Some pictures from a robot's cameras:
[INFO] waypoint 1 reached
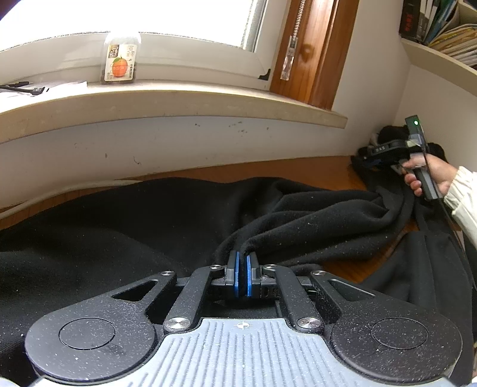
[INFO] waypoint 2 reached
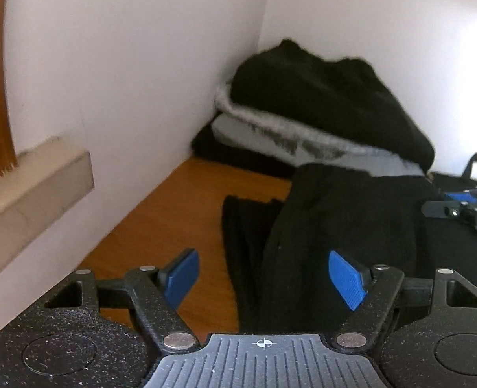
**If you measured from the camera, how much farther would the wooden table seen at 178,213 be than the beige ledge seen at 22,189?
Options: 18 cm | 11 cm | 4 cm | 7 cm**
18 cm

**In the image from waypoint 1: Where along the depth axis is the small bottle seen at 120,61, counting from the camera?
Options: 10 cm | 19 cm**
19 cm

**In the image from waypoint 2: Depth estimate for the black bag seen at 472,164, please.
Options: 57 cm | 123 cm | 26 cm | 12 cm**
57 cm

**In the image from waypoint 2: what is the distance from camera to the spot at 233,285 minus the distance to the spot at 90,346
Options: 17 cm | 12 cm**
17 cm

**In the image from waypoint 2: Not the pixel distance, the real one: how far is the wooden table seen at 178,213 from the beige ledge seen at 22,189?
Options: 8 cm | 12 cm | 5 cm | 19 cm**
19 cm

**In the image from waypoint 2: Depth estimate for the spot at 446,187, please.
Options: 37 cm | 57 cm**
57 cm

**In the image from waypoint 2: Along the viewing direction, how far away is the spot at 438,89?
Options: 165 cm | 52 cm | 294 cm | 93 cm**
52 cm

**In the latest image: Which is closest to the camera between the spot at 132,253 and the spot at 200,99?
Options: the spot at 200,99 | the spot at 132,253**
the spot at 132,253

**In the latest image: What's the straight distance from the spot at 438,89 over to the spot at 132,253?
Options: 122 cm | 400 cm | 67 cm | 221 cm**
67 cm

